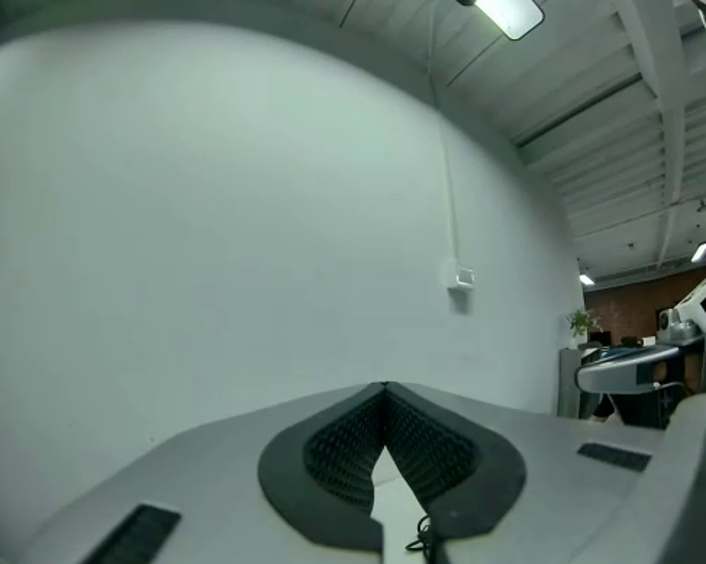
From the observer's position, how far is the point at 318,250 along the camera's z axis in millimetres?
498

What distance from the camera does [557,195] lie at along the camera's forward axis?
62.07 inches

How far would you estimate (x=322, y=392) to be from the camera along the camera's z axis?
44.2 centimetres

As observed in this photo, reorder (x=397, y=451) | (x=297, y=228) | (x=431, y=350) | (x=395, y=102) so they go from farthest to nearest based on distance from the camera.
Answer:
(x=395, y=102), (x=431, y=350), (x=297, y=228), (x=397, y=451)

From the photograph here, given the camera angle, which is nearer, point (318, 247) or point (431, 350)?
point (318, 247)

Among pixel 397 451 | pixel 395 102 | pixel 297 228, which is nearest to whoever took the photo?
pixel 397 451

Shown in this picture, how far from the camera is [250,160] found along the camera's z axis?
466 mm

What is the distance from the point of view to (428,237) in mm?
647

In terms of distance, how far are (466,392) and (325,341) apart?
490mm

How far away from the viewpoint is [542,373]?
83.1 cm

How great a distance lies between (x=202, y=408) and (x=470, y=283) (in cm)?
75.3

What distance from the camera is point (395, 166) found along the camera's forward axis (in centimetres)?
64.8

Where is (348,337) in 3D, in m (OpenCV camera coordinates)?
(-0.011, 0.125, 0.490)

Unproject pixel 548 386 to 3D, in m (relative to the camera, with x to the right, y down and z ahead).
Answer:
(1.046, 0.585, 0.848)

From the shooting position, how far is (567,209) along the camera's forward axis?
5.970ft

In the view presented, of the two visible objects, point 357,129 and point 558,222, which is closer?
point 357,129

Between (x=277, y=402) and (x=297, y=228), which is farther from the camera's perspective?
(x=297, y=228)

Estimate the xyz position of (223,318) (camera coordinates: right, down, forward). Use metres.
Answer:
(-0.250, 0.070, 0.397)

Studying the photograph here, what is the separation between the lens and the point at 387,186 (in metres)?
0.618

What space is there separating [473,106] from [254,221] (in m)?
1.556

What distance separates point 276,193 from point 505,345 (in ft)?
3.055

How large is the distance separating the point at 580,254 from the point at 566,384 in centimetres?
374.7

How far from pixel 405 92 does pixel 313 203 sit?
2.557ft
